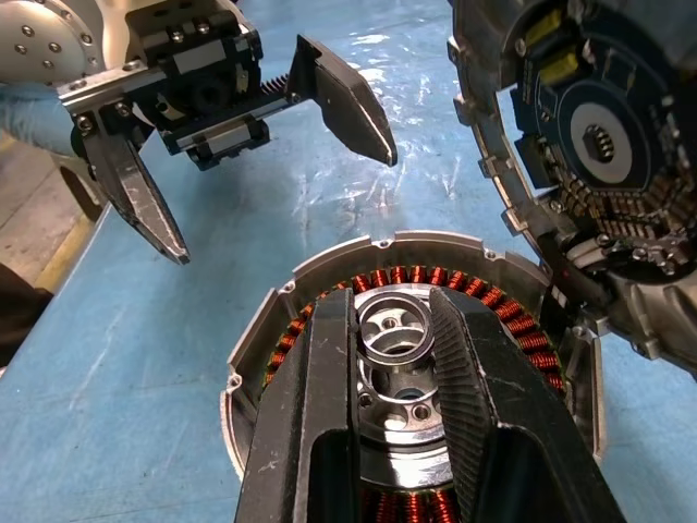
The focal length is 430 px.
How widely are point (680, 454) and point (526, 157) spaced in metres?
0.094

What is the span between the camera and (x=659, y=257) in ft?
0.258

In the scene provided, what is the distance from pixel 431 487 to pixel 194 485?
3.32 inches

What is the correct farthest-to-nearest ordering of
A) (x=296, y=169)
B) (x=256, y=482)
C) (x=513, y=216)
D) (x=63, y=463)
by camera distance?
(x=296, y=169) → (x=63, y=463) → (x=513, y=216) → (x=256, y=482)

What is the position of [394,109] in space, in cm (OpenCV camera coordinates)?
(3.6, -10.6, 29.7)

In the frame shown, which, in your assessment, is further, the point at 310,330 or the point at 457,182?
the point at 457,182

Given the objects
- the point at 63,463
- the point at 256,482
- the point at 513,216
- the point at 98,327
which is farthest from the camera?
the point at 98,327

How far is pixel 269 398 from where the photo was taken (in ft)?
0.220

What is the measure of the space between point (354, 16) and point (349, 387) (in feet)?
1.687

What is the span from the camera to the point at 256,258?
210 millimetres

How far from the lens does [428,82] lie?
0.321m

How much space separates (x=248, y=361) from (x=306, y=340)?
0.050 m

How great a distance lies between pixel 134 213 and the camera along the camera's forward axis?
13.5 centimetres

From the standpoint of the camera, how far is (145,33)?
0.154 meters

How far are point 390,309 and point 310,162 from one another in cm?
17.1

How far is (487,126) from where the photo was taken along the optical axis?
0.102m

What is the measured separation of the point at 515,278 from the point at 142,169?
126 mm

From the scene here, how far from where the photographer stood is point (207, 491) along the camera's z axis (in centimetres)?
13.3

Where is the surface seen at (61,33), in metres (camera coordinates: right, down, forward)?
(-0.142, -0.115, 0.212)

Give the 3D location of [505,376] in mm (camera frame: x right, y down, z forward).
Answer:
(26, 18, 67)

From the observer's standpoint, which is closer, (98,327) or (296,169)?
(98,327)

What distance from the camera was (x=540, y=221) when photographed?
0.340ft

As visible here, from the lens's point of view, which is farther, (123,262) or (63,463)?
(123,262)
